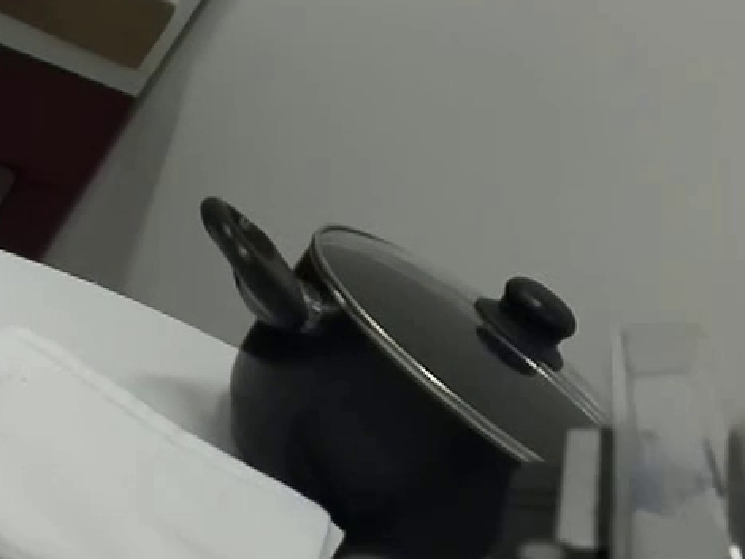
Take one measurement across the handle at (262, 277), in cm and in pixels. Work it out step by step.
Actual size ≈ 7.4 cm
Edges: (206, 200), (300, 329)
Size in pixels = √((300 - 206)² + (329 - 200)²) = 160 px
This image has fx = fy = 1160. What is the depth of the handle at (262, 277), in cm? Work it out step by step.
Depth = focal length × actual size / size in pixels = 1160 × 7.4 / 160 = 53.6 cm
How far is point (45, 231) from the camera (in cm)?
132.3
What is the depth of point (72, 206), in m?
1.32
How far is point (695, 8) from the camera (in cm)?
95.8
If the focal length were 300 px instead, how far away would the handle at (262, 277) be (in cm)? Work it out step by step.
Depth = focal length × actual size / size in pixels = 300 × 7.4 / 160 = 13.9 cm
